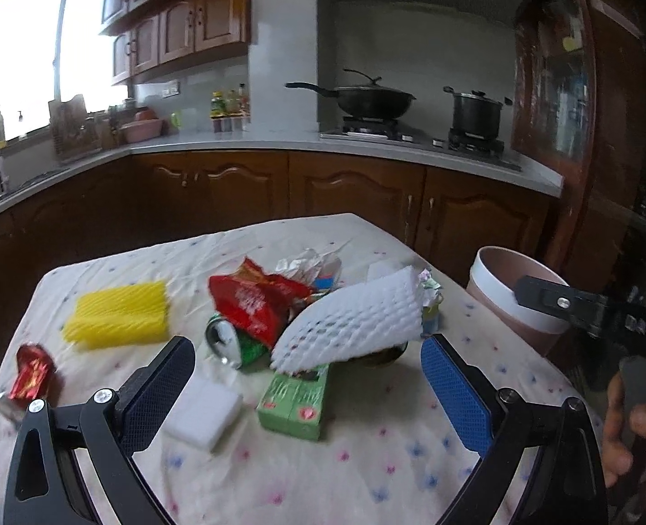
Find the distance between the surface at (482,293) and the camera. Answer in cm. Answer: about 33.2 centimetres
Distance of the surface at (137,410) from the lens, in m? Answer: about 0.061 metres
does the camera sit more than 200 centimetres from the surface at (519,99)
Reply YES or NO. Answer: NO
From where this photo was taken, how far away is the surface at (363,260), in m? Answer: about 0.411 metres
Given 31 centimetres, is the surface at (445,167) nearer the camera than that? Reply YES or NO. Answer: NO
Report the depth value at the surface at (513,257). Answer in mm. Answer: about 419 millimetres
